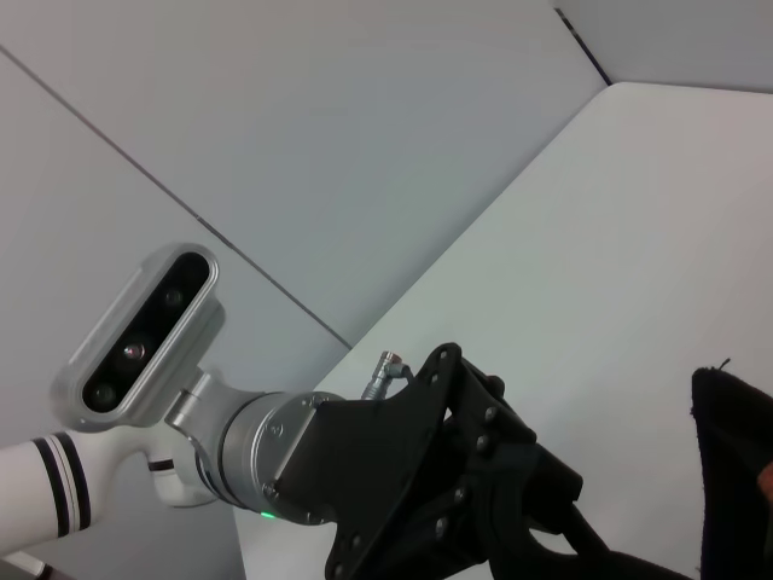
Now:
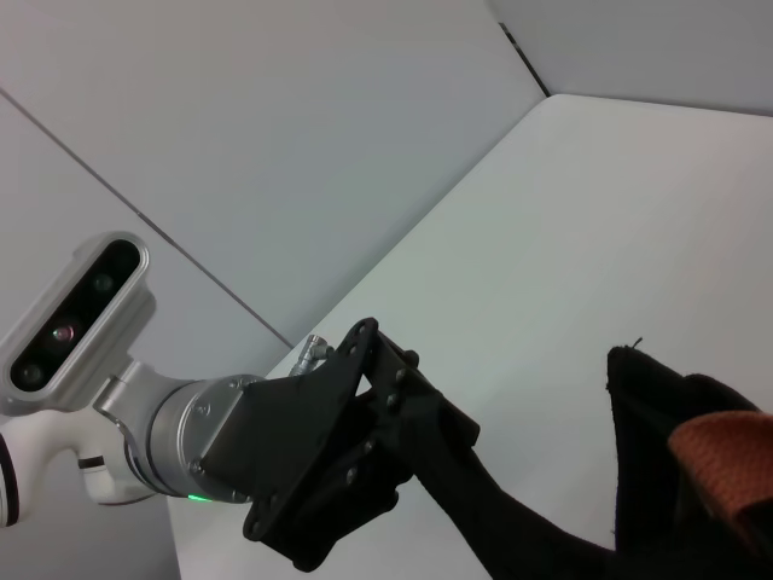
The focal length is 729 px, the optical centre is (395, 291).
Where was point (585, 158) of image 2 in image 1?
[652, 149]
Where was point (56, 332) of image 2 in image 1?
[127, 350]
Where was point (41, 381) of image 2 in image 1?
[114, 401]
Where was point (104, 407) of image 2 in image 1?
[176, 422]
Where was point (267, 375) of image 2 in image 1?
[329, 379]
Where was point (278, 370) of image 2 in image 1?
[340, 374]
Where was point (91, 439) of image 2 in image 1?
[161, 443]
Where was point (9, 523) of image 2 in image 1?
[81, 528]
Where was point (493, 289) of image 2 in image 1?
[557, 288]
